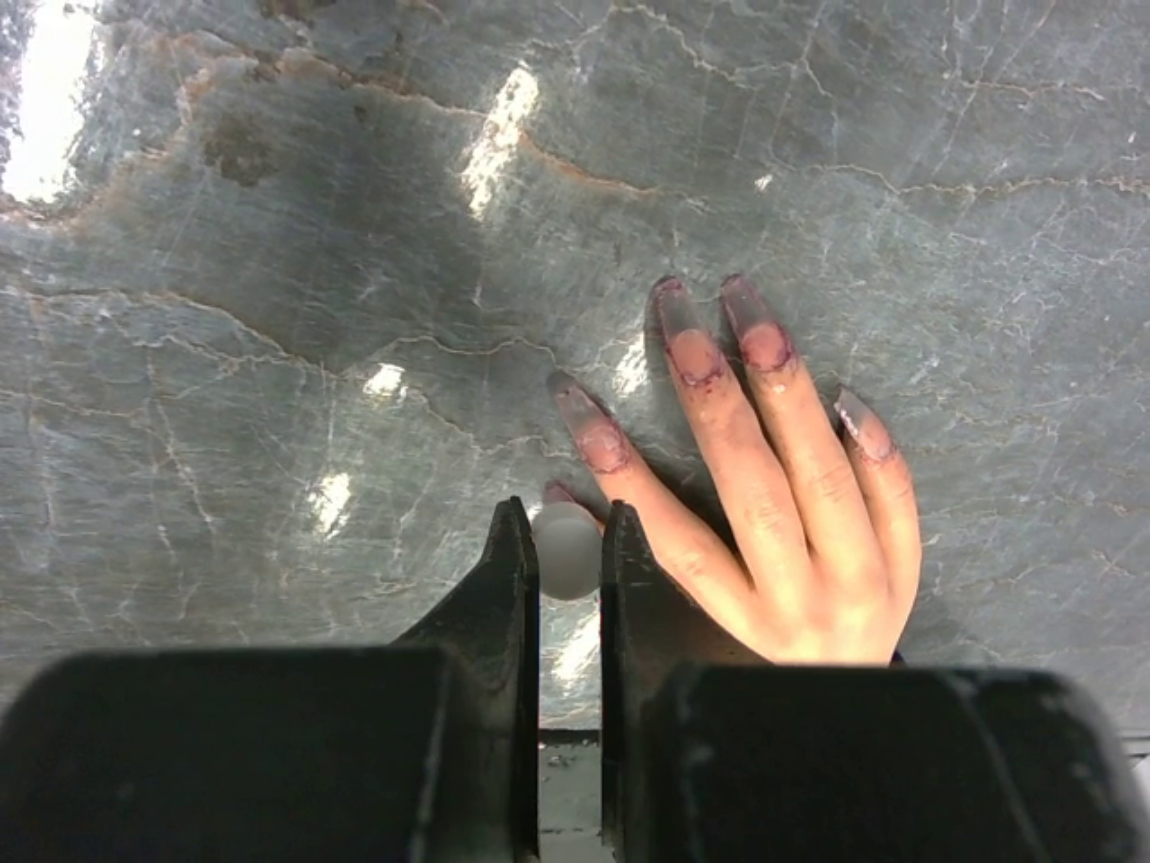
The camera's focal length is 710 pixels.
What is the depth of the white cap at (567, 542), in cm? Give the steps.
Actual size ≈ 1.9 cm
Edge pixels: (563, 503), (574, 597)
Apparent size = √((574 − 563)² + (597 − 503)²) = 95 px
Distance from the camera = focal length × actual size ÷ apparent size = 710 × 1.9 ÷ 95 = 14.2 cm
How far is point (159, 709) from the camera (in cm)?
3.3
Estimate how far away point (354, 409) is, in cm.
15.1
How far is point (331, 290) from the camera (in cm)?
13.3
